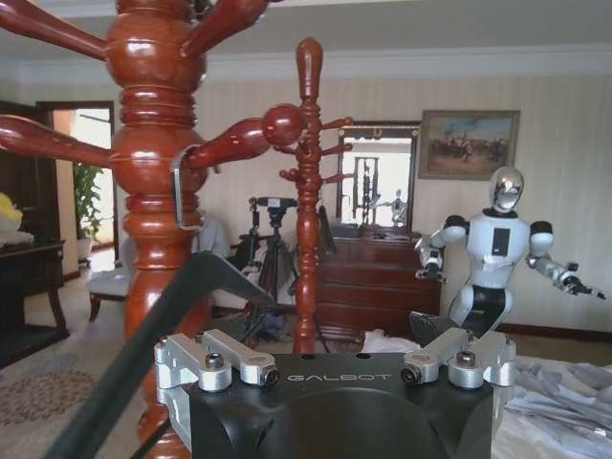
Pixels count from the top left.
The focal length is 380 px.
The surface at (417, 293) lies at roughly 313.2 cm from the camera.
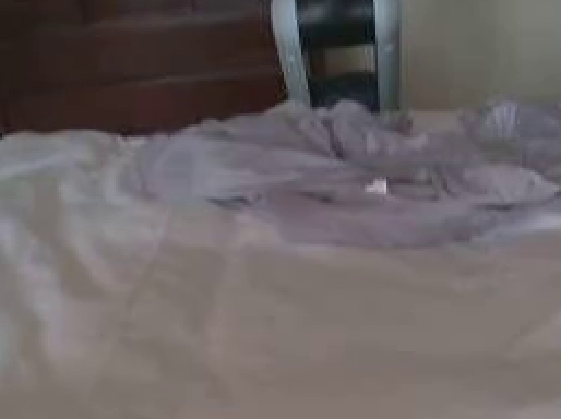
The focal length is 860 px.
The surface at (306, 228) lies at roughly 97.8 cm from the camera.
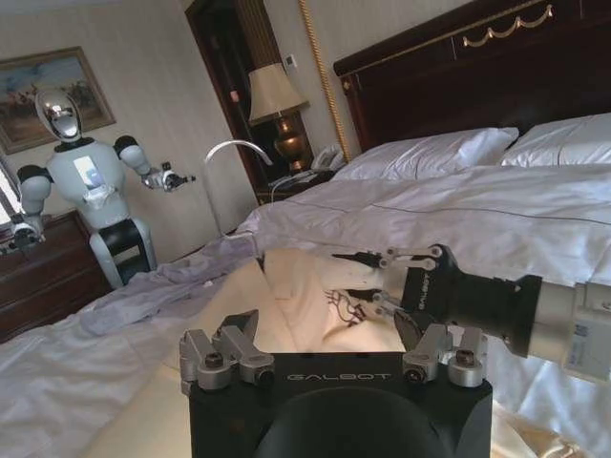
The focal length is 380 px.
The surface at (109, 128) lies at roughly 311.1 cm from the camera.
